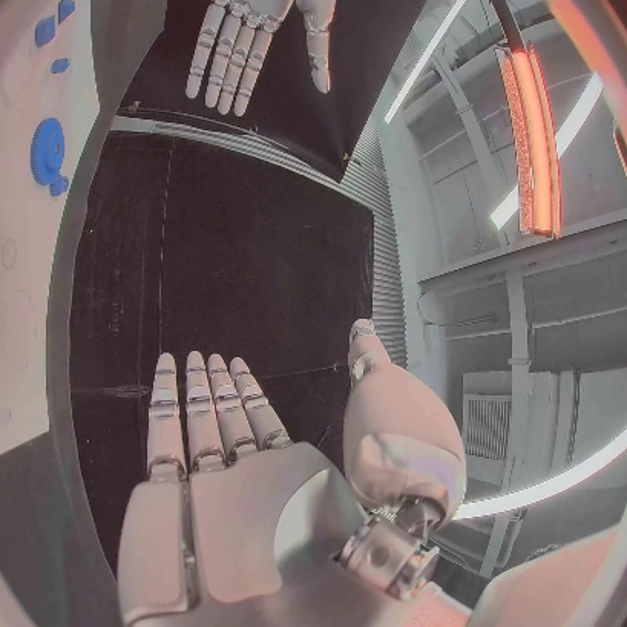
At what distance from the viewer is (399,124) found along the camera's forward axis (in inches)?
80.13

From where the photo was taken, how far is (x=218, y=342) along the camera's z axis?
776mm

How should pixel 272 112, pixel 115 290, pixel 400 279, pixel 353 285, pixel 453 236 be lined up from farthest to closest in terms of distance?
pixel 453 236 → pixel 400 279 → pixel 353 285 → pixel 272 112 → pixel 115 290

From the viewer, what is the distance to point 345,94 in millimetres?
848

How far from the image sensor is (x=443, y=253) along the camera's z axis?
2184 millimetres

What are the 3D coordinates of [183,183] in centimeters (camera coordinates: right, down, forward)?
(-50.2, -41.9, 65.7)

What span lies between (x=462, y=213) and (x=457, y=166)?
1.566ft

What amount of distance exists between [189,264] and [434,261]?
2208 millimetres

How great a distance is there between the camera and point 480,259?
153.4 cm

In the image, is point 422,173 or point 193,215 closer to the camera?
point 193,215

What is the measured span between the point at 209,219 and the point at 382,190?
1.35 metres

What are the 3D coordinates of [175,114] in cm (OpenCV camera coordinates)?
(-60.0, -73.4, 64.4)

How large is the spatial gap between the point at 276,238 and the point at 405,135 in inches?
90.38

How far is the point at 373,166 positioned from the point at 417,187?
854mm

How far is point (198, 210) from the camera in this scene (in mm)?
704

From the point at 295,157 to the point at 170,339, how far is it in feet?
3.12

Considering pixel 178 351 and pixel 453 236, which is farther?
pixel 453 236

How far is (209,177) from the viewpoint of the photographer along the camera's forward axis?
719mm

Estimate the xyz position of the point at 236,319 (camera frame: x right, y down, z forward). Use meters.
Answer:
(-0.315, 0.019, 0.817)

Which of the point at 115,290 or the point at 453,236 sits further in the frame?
the point at 453,236

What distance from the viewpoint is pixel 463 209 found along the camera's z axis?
1.93 meters

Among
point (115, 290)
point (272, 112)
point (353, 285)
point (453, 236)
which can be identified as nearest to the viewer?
point (115, 290)

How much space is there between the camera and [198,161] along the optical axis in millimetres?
687
